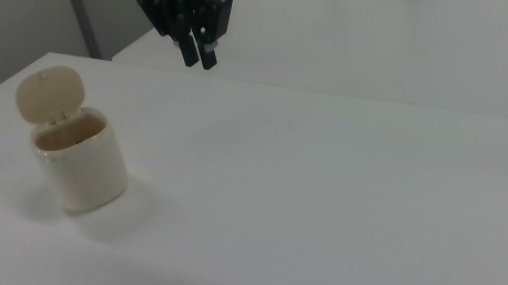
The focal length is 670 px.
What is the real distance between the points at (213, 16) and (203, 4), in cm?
2.8
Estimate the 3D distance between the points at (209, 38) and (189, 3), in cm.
4.7
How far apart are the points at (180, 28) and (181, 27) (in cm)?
0.3
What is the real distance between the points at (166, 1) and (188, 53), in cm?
8.1
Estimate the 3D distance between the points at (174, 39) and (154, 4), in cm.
5.0
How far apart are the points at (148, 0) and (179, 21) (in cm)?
4.8
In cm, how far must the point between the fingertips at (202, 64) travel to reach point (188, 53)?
2.3
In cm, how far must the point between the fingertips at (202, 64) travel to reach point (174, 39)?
4.9
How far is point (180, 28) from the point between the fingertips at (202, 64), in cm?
5.4
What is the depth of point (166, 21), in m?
0.84
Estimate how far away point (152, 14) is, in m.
0.85
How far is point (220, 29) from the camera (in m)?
0.83
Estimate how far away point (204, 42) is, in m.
0.84
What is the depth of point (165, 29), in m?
0.86
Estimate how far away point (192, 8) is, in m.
0.81
